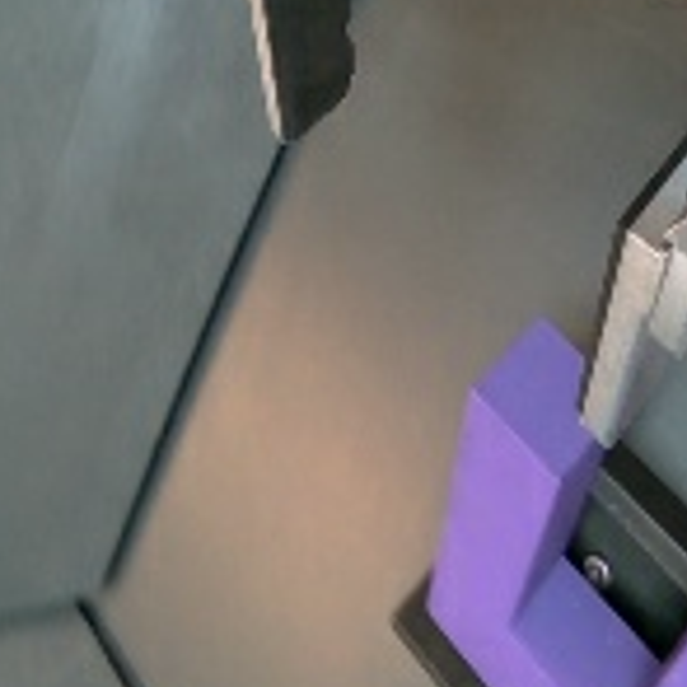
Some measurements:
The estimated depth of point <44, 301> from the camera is 13.7 inches.
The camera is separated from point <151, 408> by 14.4 inches.
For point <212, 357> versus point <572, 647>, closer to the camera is point <572, 647>.
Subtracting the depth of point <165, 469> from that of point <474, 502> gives -6.8 inches.
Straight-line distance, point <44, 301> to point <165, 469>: 3.3 inches.
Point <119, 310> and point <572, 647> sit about 9.2 inches from each other.
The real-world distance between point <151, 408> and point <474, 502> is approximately 8.1 inches.
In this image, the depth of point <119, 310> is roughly 13.9 inches.
